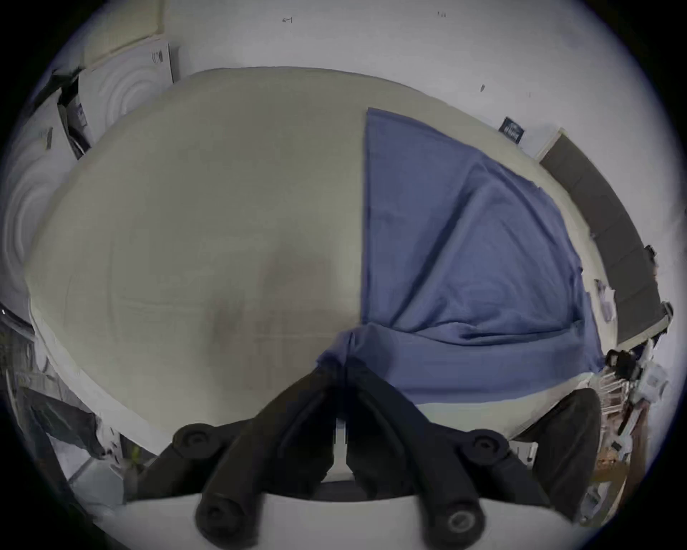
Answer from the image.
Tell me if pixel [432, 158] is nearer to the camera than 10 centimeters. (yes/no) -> no
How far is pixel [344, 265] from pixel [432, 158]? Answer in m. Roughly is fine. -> approximately 0.24 meters
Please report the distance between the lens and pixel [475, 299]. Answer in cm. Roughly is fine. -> approximately 17 centimeters
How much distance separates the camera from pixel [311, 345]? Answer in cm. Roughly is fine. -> approximately 12 centimeters
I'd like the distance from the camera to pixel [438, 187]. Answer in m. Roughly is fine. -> approximately 0.23 meters
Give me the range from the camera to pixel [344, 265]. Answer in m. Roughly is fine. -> approximately 0.15 meters
